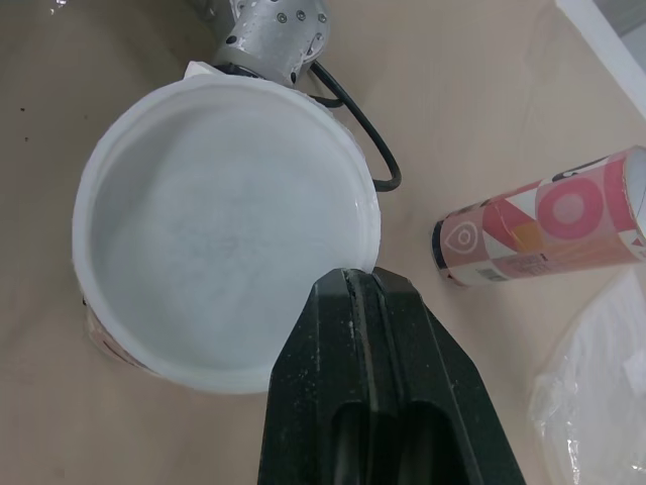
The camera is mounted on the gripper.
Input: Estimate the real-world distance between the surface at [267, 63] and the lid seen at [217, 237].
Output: 13.1 cm
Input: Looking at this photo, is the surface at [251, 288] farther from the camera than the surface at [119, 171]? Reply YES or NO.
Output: YES
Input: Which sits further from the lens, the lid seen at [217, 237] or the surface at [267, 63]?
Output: the surface at [267, 63]
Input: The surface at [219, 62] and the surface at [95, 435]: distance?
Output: 19.8 cm
